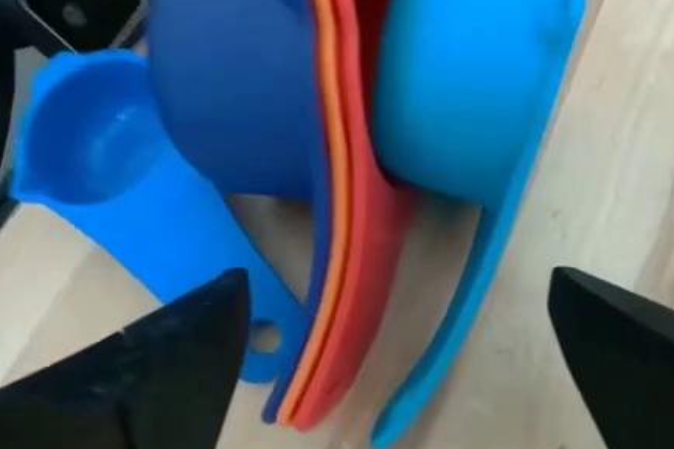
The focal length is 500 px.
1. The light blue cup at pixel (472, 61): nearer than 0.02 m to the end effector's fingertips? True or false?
False.
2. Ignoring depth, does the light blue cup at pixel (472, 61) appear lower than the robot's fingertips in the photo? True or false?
False.
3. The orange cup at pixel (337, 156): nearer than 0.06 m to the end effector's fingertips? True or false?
True.
